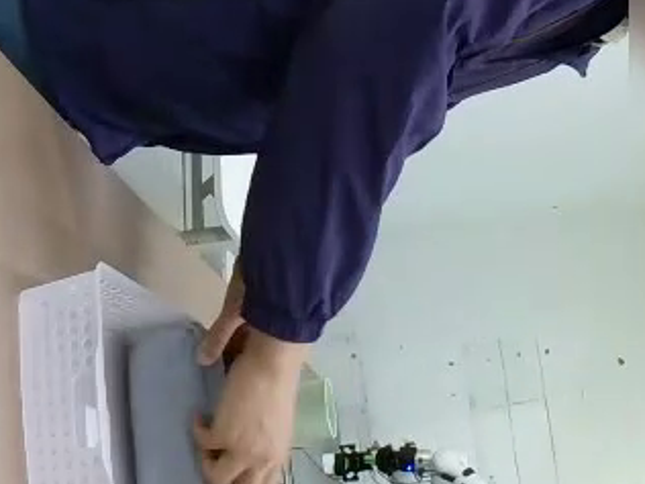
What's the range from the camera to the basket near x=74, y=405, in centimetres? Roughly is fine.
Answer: 50 centimetres
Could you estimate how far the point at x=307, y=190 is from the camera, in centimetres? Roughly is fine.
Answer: 54 centimetres
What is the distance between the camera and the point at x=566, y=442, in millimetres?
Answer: 3894 millimetres
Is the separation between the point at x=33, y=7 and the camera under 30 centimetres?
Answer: no
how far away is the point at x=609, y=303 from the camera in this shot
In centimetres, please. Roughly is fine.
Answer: 415 centimetres
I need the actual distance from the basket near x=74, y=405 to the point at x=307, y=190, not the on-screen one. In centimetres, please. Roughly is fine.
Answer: 23 centimetres
